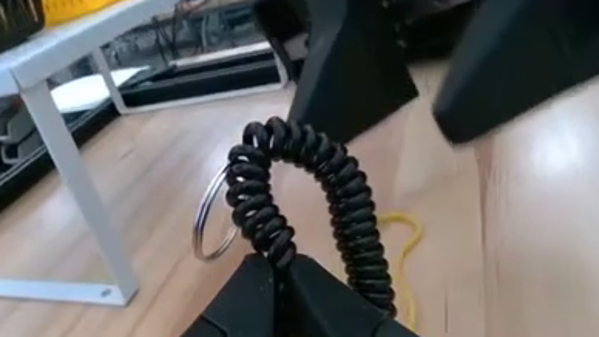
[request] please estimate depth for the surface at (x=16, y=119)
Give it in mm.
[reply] Around 2547 millimeters.
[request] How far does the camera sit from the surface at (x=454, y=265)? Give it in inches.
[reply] Roughly 9.3 inches from the viewpoint.
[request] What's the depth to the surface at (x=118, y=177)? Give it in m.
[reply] Depth: 0.420 meters.
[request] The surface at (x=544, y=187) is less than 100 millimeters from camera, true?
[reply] no
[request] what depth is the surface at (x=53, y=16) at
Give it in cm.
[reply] About 28.9 centimeters from the camera.
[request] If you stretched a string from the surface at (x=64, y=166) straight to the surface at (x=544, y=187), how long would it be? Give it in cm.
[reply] About 23.9 centimeters, straight-line.
